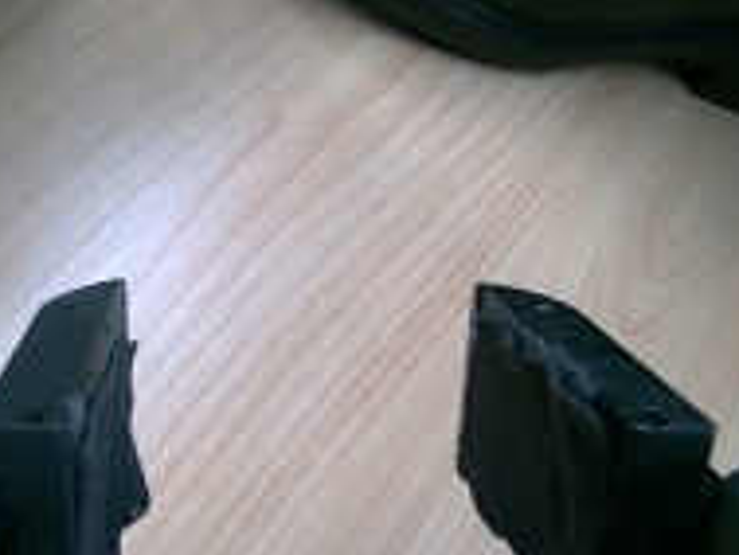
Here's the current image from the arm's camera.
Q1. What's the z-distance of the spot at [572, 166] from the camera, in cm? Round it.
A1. 33 centimetres

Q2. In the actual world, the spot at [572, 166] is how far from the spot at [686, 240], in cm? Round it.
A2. 5 centimetres

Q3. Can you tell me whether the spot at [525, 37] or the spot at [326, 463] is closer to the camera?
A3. the spot at [326, 463]

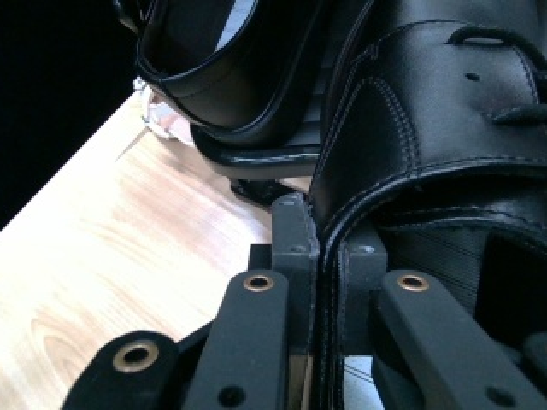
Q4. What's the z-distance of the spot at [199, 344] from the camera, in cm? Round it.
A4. 7 centimetres

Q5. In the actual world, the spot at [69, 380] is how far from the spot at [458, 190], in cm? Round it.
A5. 38 centimetres

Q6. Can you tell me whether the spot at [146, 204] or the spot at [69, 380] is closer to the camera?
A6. the spot at [69, 380]

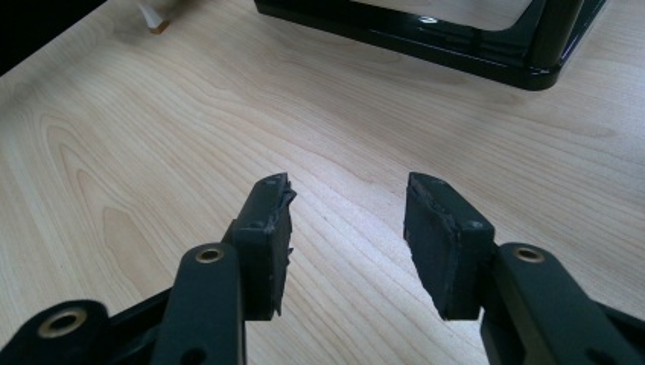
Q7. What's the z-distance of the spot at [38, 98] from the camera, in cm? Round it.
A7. 35 centimetres

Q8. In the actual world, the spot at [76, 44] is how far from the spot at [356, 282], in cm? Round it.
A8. 44 centimetres

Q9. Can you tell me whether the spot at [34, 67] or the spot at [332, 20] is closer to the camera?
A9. the spot at [332, 20]

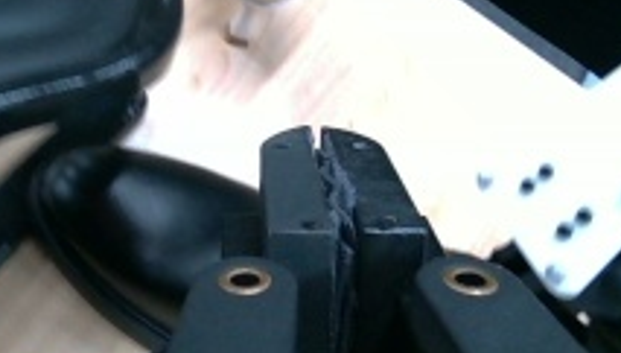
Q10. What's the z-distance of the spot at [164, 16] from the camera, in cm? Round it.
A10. 27 centimetres

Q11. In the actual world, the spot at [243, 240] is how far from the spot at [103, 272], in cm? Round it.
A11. 21 centimetres

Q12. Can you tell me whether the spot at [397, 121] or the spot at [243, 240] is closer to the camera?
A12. the spot at [243, 240]

